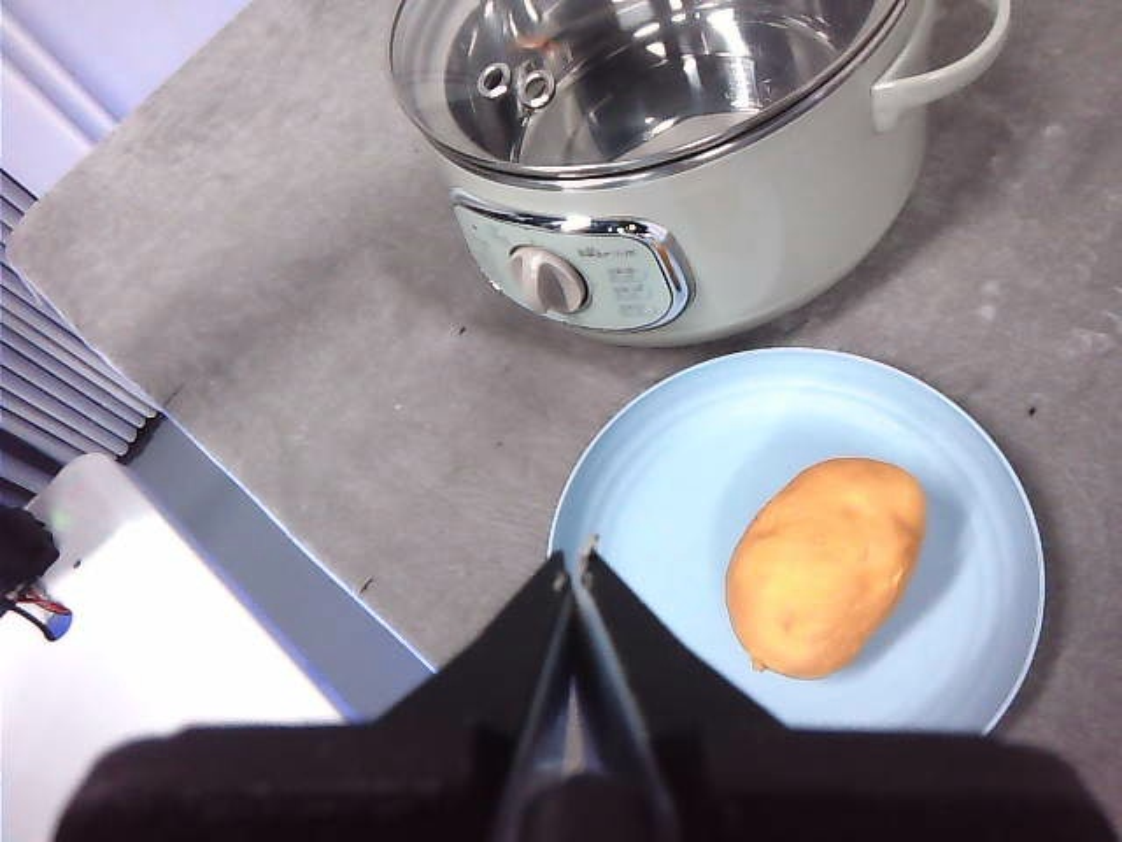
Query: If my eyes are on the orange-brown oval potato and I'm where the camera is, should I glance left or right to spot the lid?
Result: left
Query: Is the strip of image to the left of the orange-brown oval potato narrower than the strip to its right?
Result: no
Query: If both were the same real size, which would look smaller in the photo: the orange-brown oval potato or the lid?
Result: the lid
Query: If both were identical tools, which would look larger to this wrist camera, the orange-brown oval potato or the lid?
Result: the orange-brown oval potato
